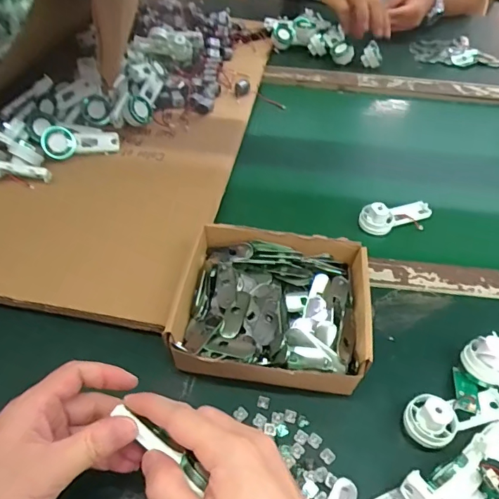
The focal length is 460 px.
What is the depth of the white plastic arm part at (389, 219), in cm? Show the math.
Edges: (358, 218), (430, 216)
Physical size ≈ 8.8 cm
Apparent size = √((430 - 358)² + (218 - 216)²) = 72 px
Depth = focal length · physical size / apparent size = 460 · 8.8 / 72 = 56.2 cm
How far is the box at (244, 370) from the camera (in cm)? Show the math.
Edges: (164, 328), (373, 327)
Physical size ≈ 19.6 cm
Apparent size = √((373 - 164)² + (328 - 327)²) = 209 px
Depth = focal length · physical size / apparent size = 460 · 19.6 / 209 = 43.1 cm
